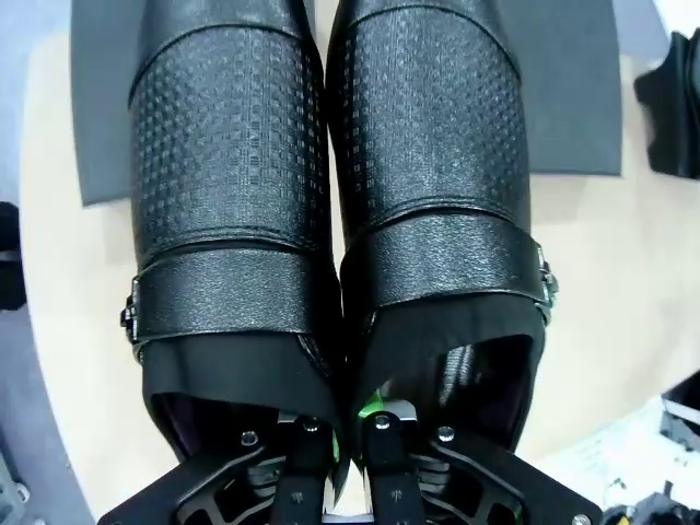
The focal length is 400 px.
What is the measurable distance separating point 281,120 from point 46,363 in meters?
0.388

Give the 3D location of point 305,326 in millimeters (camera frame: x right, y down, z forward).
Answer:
(-11, 15, 100)

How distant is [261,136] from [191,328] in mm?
58

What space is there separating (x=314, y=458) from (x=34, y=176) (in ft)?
1.346

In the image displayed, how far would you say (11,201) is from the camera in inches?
39.89

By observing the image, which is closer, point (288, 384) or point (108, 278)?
point (288, 384)

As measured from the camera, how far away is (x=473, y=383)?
123mm

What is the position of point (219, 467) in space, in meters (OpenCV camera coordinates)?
(-0.033, 0.051, 0.090)

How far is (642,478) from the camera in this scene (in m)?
0.596

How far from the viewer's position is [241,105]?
10.8 cm

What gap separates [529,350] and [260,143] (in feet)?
0.334

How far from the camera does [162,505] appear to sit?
0.247 ft

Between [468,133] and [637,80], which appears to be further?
[637,80]

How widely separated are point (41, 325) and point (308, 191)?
14.73 inches

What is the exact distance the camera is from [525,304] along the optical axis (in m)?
0.106

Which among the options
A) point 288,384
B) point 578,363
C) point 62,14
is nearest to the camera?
point 288,384

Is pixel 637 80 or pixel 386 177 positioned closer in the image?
pixel 386 177

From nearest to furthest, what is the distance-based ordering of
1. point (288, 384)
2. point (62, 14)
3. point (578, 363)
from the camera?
point (288, 384) → point (62, 14) → point (578, 363)

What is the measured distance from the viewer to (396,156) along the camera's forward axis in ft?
0.374

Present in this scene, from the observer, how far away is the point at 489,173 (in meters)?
0.113

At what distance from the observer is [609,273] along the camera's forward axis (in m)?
0.484

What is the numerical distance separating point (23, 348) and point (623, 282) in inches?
66.89

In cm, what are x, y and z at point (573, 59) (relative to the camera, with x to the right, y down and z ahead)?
(25.0, -23.3, 35.0)
